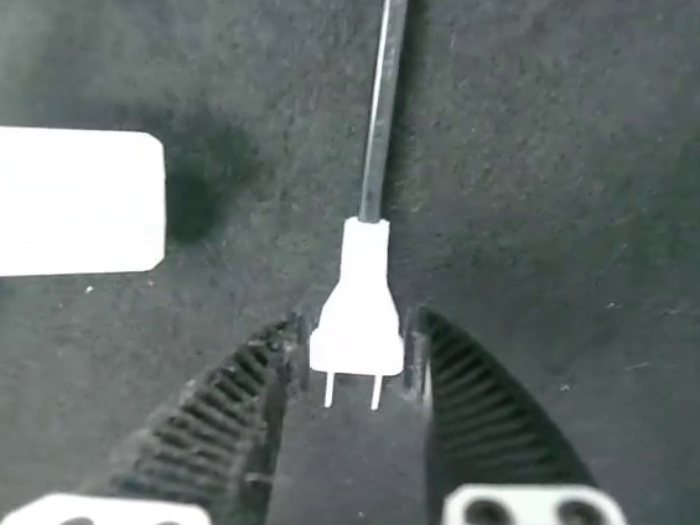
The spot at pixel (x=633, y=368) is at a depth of 6.1 inches.
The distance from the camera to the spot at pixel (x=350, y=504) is 6.9 inches.
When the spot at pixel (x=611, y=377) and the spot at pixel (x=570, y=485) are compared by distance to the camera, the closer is the spot at pixel (x=570, y=485).
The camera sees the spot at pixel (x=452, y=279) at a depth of 5.6 inches.
